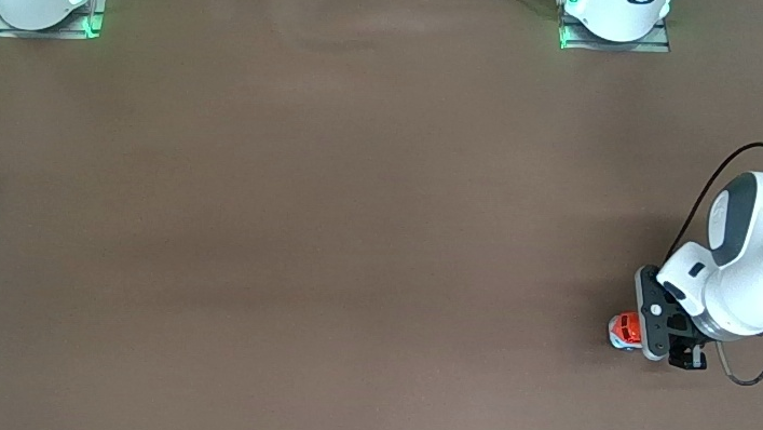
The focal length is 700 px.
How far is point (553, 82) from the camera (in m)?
1.215
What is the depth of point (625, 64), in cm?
123.1
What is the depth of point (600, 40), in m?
1.252
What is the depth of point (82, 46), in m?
1.237
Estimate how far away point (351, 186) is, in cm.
115.9
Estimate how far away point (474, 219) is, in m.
1.139
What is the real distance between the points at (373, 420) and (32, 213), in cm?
63.9
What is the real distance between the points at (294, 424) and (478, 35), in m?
0.751
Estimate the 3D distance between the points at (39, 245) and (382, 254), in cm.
54.9
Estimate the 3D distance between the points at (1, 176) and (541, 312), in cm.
90.0
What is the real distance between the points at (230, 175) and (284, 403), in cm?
38.7
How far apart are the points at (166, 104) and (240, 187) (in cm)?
20.4
